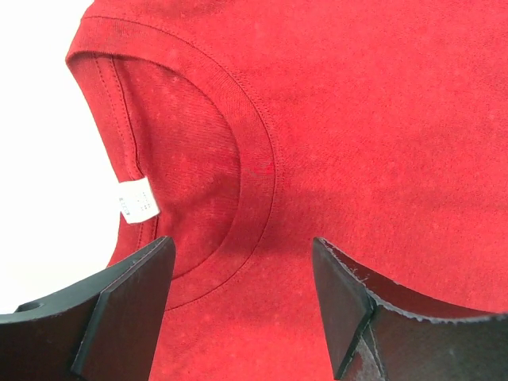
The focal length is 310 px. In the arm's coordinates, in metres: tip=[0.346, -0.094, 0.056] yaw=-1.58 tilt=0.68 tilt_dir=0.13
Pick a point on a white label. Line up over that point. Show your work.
White label: at (138, 205)
Spot straight below the gripper: (252, 221)
Error right in the image ≈ -0.066 m
Error up in the image ≈ 0.010 m
Image right, in the arm's axes = (cos(yaw), sin(yaw)) = (cos(-1.58), sin(-1.58)) = (-0.009, -1.000)
Image up, in the arm's axes = (-sin(yaw), cos(yaw)) = (1.000, -0.009)
Move = error right · image right + error up · image up = -0.066 · (-0.009, -1.000) + 0.010 · (1.000, -0.009) = (0.011, 0.066) m
New position = tip + move = (0.346, -0.094) + (0.011, 0.066) = (0.357, -0.028) m
Distance to move = √(0.011² + 0.066²) = 0.067 m
Lined up to begin with (within 0.02 m)? 0.067 ≥ 0.02, so no
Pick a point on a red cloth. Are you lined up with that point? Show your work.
Red cloth: at (281, 123)
Spot straight below the gripper: (252, 221)
Error right in the image ≈ 0.016 m
Error up in the image ≈ 0.058 m
Image right, in the arm's axes = (cos(yaw), sin(yaw)) = (cos(-1.58), sin(-1.58)) = (-0.009, -1.000)
Image up, in the arm's axes = (-sin(yaw), cos(yaw)) = (1.000, -0.009)
Move = error right · image right + error up · image up = 0.016 · (-0.009, -1.000) + 0.058 · (1.000, -0.009) = (0.058, -0.017) m
New position = tip + move = (0.346, -0.094) + (0.058, -0.017) = (0.404, -0.111) m
Distance to move = √(0.058² + (-0.017)²) = 0.060 m
Lined up (within 0.02 m)? 0.060 ≥ 0.02, so no
